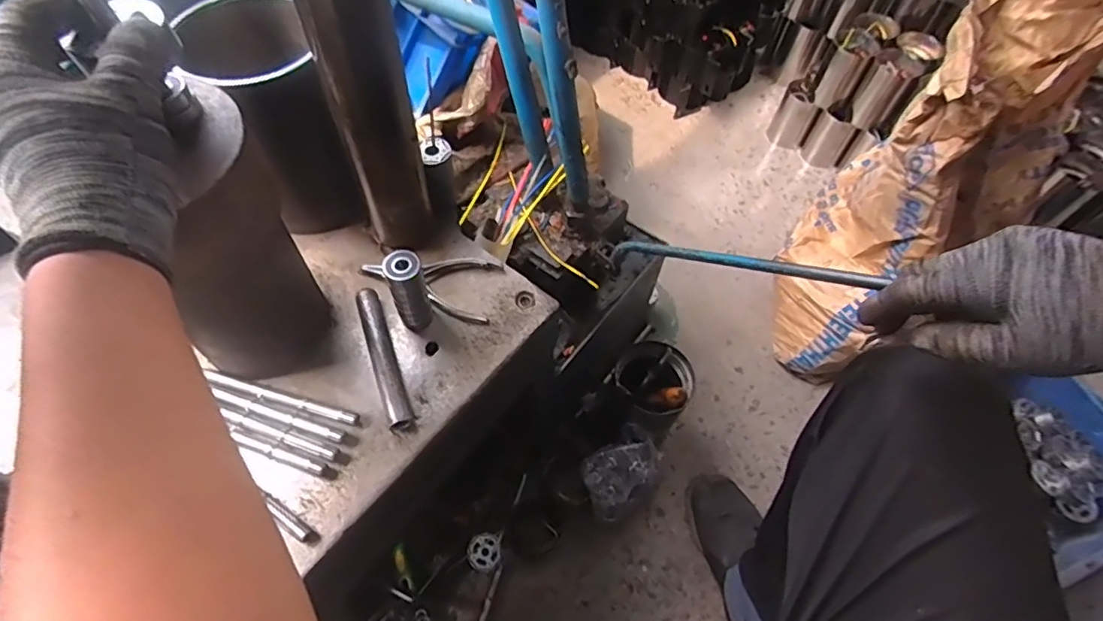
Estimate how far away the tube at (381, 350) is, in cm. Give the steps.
Edges: (363, 288), (404, 430)
Physical span ≈ 13.5 cm
Span in pixels = √((404 − 363)² + (430 − 288)²) = 148 px
Focal length ≈ 560 px
Distance from the camera = focal length × physical span ÷ span in pixels = 560 × 13.5 ÷ 148 = 51.1 cm
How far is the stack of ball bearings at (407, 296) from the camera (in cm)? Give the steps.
Edges: (394, 250), (426, 328)
Physical span ≈ 7.6 cm
Span in pixels = √((426 − 394)² + (328 − 250)²) = 84 px
Distance from the camera = focal length × physical span ÷ span in pixels = 560 × 7.6 ÷ 84 = 50.7 cm
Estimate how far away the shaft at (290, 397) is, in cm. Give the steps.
Edges: (205, 375), (360, 421)
Physical span ≈ 14.0 cm
Span in pixels = √((360 − 205)² + (421 − 375)²) = 162 px
Distance from the camera = focal length × physical span ÷ span in pixels = 560 × 14.0 ÷ 162 = 48.4 cm
